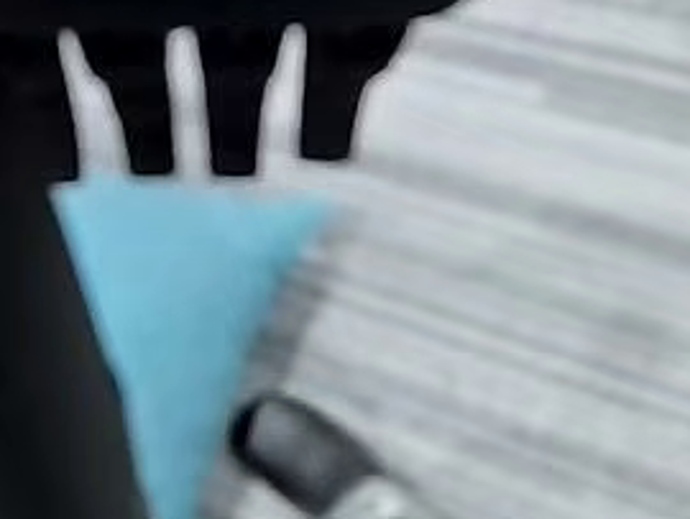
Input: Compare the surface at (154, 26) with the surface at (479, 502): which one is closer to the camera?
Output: The surface at (154, 26) and the surface at (479, 502) differ in depth, and the closer of them is the surface at (154, 26).
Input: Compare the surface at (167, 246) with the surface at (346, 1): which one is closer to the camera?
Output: The surface at (167, 246) and the surface at (346, 1) differ in depth, and the closer of them is the surface at (346, 1).
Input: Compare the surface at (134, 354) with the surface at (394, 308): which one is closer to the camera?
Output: The surface at (134, 354) and the surface at (394, 308) differ in depth, and the closer of them is the surface at (134, 354).
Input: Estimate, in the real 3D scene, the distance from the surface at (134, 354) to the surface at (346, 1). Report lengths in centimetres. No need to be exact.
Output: The segment joining the surface at (134, 354) and the surface at (346, 1) has a length of 50 centimeters.
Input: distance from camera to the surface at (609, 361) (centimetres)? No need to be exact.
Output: The distance from the camera to the surface at (609, 361) is 60 centimeters.
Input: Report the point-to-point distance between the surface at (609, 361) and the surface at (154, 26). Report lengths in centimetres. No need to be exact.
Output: The distance separating the surface at (609, 361) and the surface at (154, 26) is roughly 58 centimeters.
